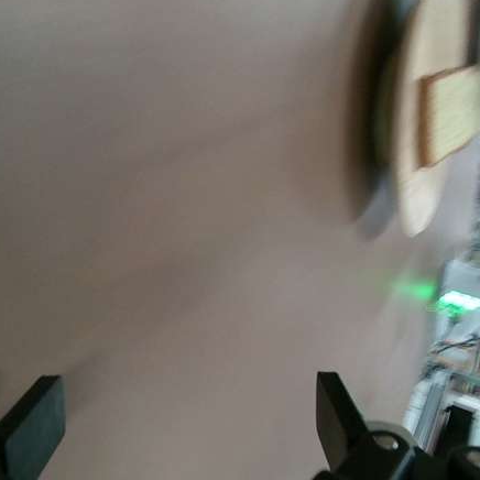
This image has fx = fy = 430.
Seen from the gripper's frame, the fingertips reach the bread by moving 0.260 m to the right, 0.166 m up and 0.308 m forward.
